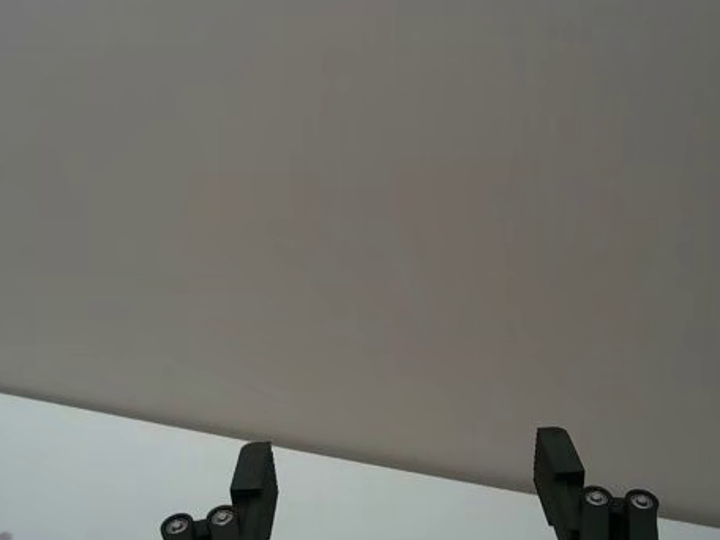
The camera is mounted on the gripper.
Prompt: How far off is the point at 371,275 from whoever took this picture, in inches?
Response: 17 inches

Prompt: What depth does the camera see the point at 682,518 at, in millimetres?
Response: 431 millimetres

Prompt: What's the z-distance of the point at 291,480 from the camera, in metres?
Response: 0.44 metres

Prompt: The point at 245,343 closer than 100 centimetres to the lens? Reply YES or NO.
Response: YES

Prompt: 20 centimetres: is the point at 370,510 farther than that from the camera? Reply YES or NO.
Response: YES

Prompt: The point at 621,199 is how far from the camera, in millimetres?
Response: 376 millimetres

